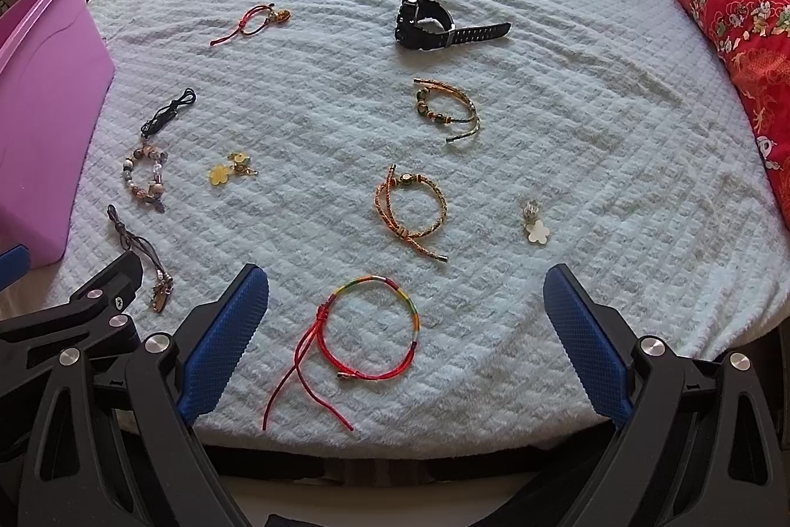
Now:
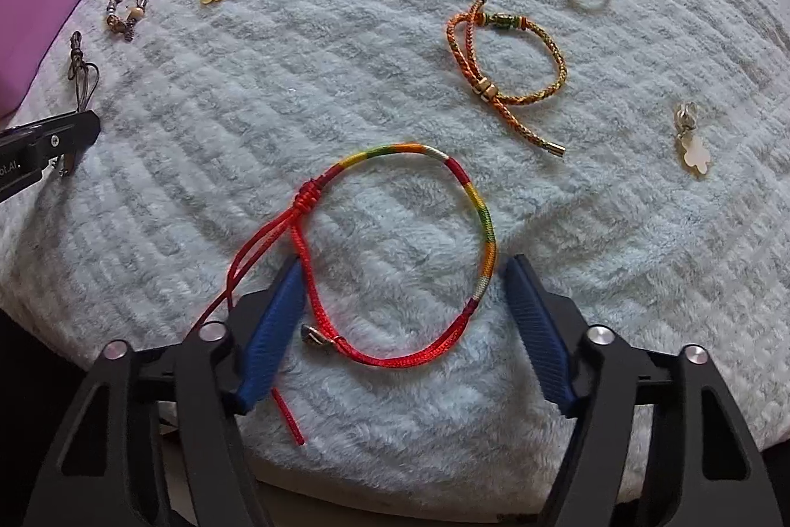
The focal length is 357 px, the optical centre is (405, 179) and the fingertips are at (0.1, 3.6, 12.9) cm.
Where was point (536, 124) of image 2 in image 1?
[432, 245]
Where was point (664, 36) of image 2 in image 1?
[520, 148]
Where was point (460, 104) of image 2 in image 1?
[389, 244]
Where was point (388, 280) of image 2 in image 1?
[373, 339]
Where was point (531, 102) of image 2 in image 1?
[427, 233]
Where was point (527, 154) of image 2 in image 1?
[428, 264]
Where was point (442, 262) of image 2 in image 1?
[394, 327]
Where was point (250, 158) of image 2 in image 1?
[286, 292]
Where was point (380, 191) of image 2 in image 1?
[359, 298]
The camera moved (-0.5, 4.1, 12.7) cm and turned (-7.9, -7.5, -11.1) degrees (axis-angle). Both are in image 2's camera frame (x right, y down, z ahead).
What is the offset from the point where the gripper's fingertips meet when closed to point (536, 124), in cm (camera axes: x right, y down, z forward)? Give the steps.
Same point in image 1: (432, 245)
Lens distortion: small
Corrected for the turn = (432, 245) rotated by (7.9, 7.5, 11.1) degrees = (470, 204)
Parallax in y = 204 − 124 = 80 px
Pixels from centre = 204 − 179 = 25 px
Depth = (focal length × move down − pixels from centre × move ahead) ÷ parallax = (357 × 4.1 − 25 × 12.7) ÷ 80 = (1463.7 − 317.5) ÷ 80 = 1146.2 ÷ 80 = 14.3 cm
Right of the camera ≈ 5.5 cm
Down from the camera ≈ -2.3 cm
Offset = (right, down, depth) − fingertips = (5.5, -2.3, 14.3) − (0.1, 3.6, 12.9) = (5.4, -5.9, 1.4) cm
If I closed now, would that point be between the fingertips? no
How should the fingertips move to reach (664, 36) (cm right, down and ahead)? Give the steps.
Same point in image 1: (520, 148)
Lens distortion: too large to triangulate
Estimated depth ≈ 15.6 cm
Right of the camera ≈ 15.2 cm
Down from the camera ≈ -8.4 cm
Offset = (right, down, depth) − fingertips = (15.2, -8.4, 15.6) − (0.1, 3.6, 12.9) = (15.1, -12.0, 2.7) cm
If I closed now, would that point be between the fingertips? no
